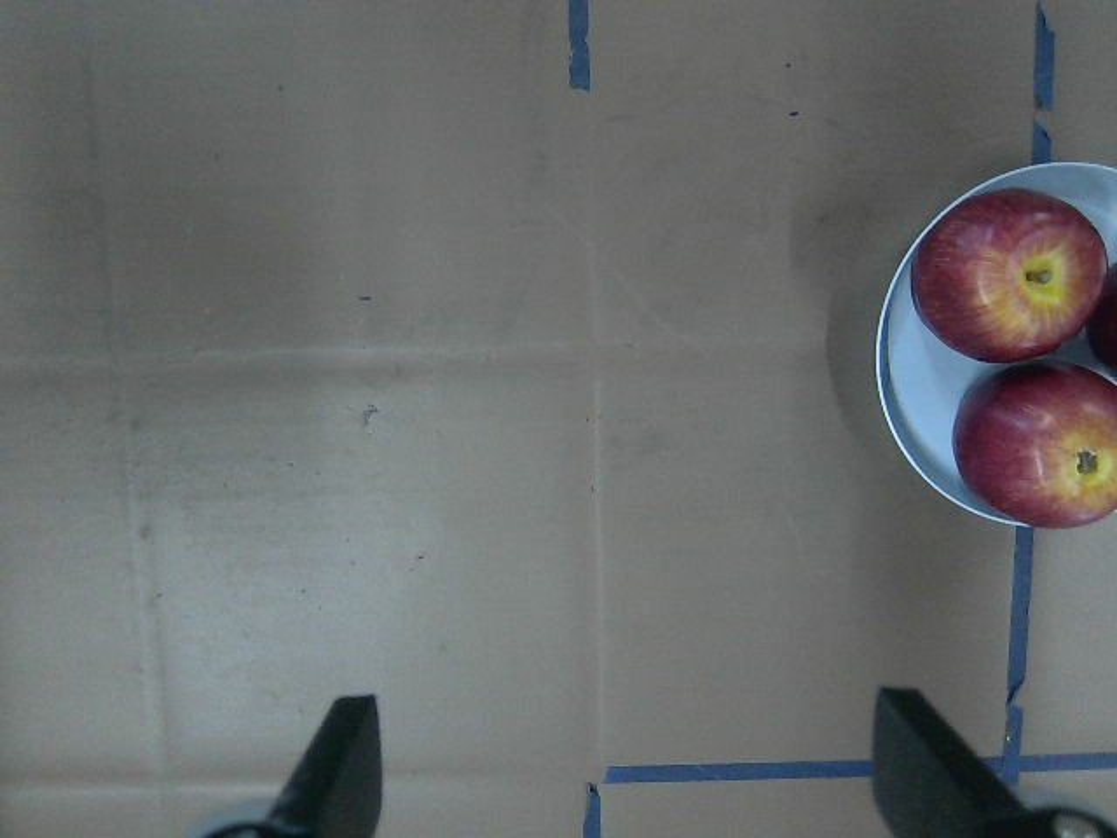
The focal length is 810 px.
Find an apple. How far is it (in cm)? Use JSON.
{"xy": [1009, 266], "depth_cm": 34.9}
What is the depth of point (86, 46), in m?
0.406
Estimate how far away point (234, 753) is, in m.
0.451
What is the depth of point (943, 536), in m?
0.434
